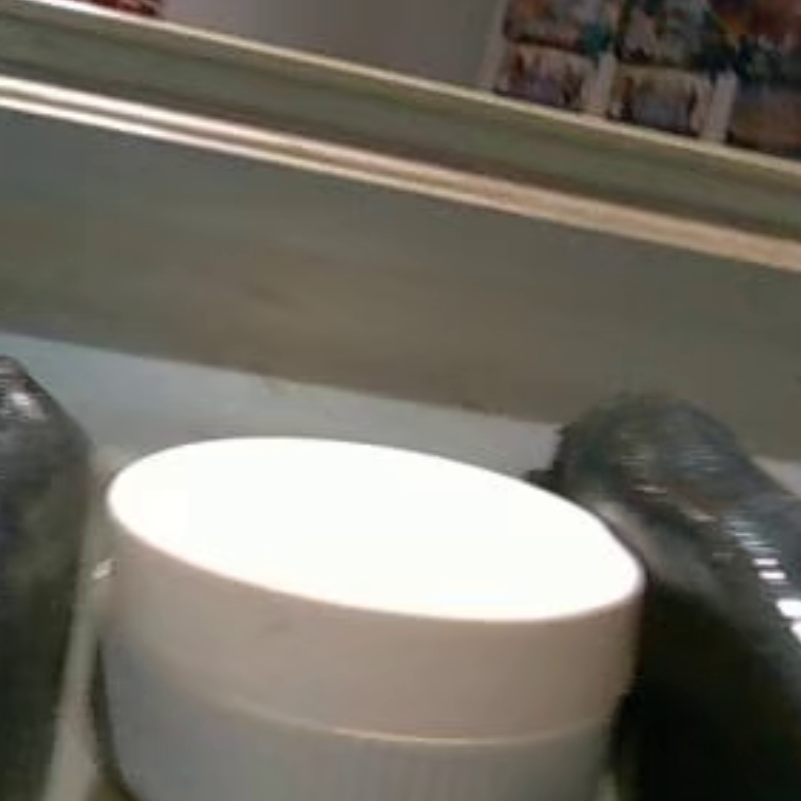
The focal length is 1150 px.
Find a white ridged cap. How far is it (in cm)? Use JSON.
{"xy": [369, 642], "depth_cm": 6.6}
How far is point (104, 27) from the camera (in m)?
0.139
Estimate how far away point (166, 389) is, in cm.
14.1
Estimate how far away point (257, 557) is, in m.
0.070
